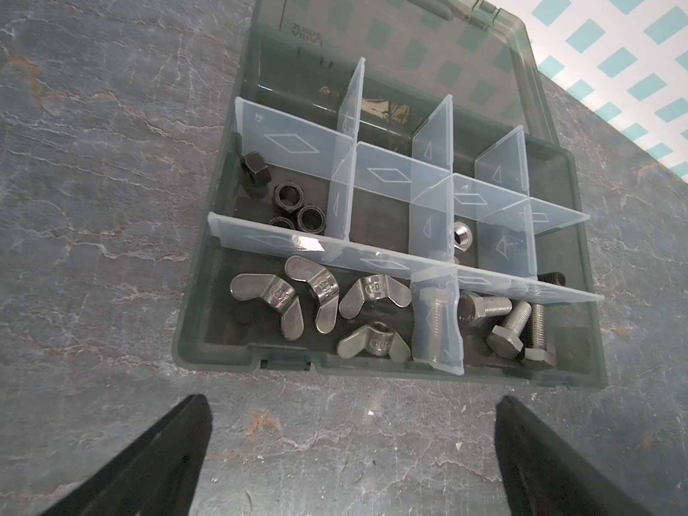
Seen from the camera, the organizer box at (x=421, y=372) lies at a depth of 17.2cm.
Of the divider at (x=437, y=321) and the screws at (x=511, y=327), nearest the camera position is the divider.
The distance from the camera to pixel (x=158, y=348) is 17.4cm.
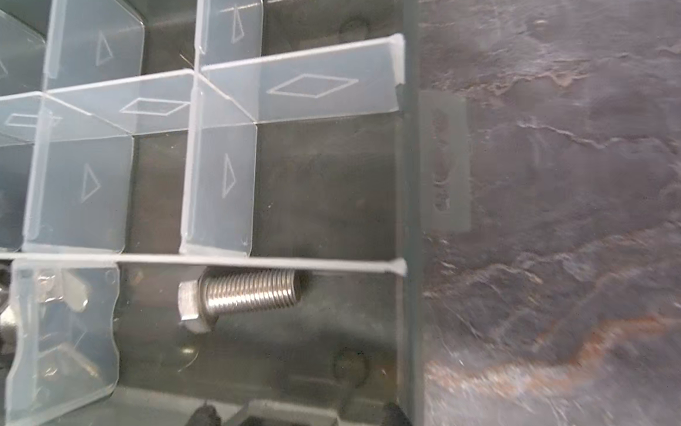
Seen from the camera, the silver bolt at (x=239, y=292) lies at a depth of 16.2cm.
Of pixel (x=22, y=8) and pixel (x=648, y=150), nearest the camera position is pixel (x=648, y=150).
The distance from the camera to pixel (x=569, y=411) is 15.3cm.
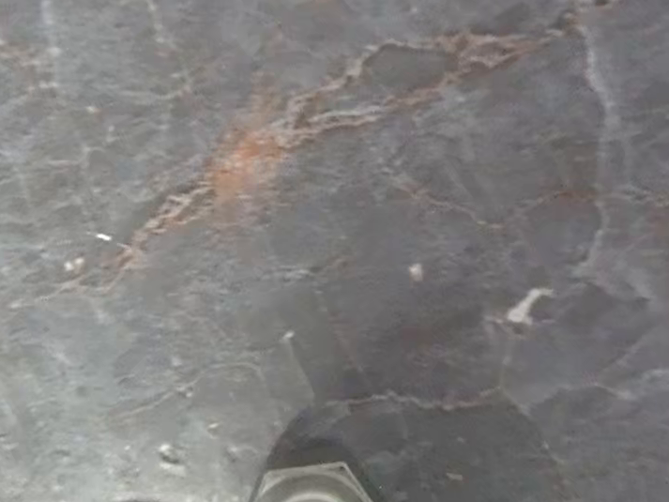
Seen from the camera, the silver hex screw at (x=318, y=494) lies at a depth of 11.1cm.
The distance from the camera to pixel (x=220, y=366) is 11.8cm.
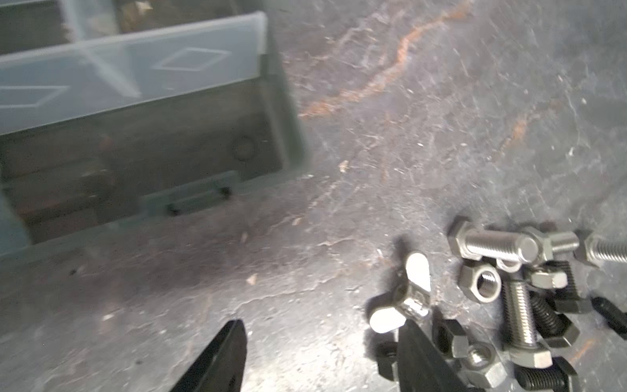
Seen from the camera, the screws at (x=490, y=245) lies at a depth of 16.4cm.
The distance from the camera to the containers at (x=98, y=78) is 11.6cm.
